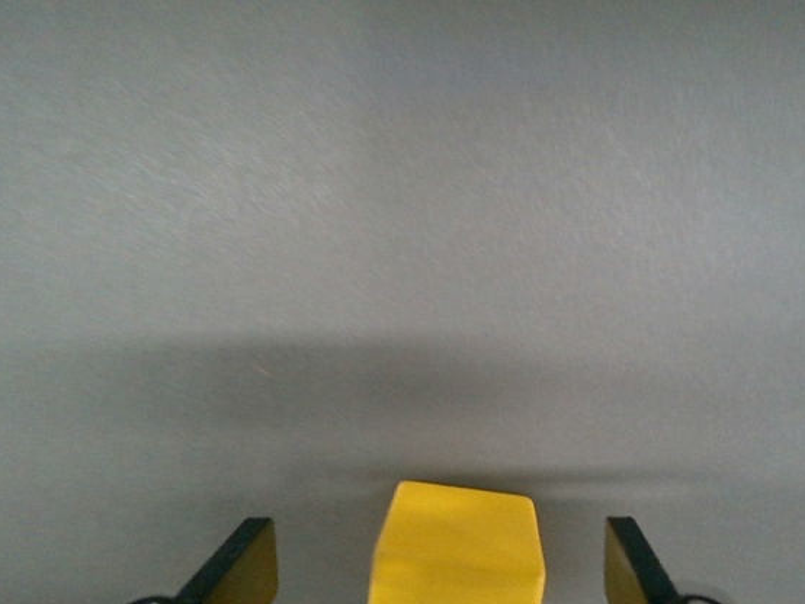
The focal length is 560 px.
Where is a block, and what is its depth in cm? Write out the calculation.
Position in the image: (456, 591)
Edges: (371, 581), (543, 599)
Size in pixels = sqrt((543 - 371)^2 + (599 - 581)^2) = 173 px
Real size: about 4.9 cm
Distance from the camera = focal length * real size / size in pixels = 560 * 4.9 / 173 = 15.9 cm
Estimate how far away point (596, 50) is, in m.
0.18
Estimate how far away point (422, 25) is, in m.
0.18
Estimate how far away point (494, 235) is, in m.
0.19
